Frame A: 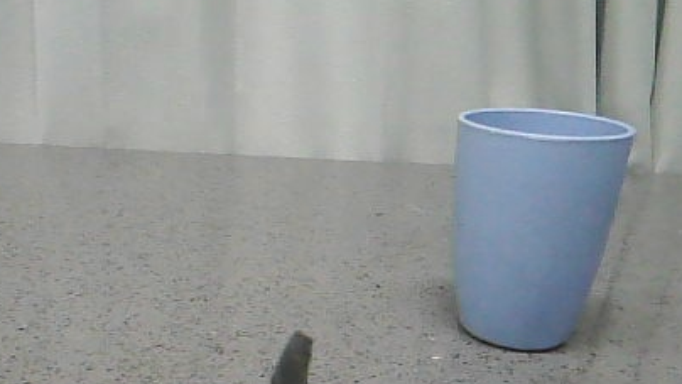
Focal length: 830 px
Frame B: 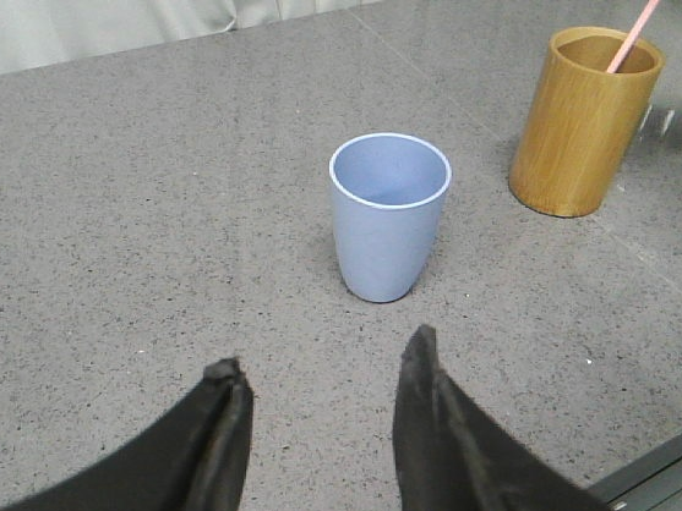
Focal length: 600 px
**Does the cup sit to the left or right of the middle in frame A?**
Right.

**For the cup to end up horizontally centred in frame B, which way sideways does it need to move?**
Left.

